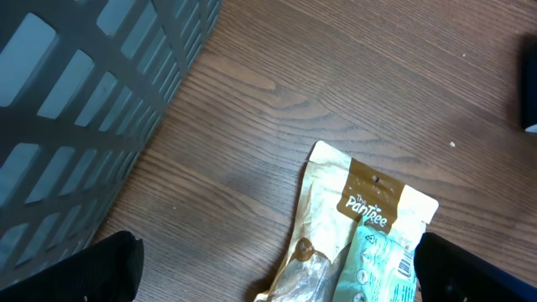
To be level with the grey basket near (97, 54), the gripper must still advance 4.8cm.
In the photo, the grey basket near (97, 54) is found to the left of the gripper.
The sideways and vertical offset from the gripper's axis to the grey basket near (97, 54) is 7.1cm to the left and 5.9cm up.
